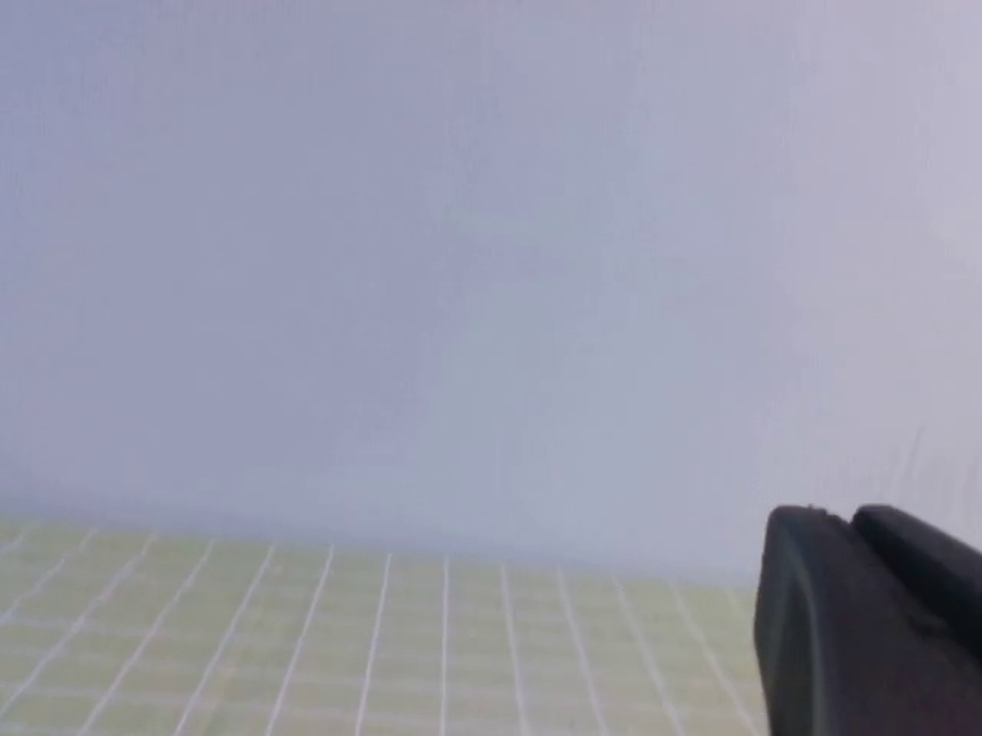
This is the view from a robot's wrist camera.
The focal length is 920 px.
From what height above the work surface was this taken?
30.2 cm
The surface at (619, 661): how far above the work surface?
0.0 cm
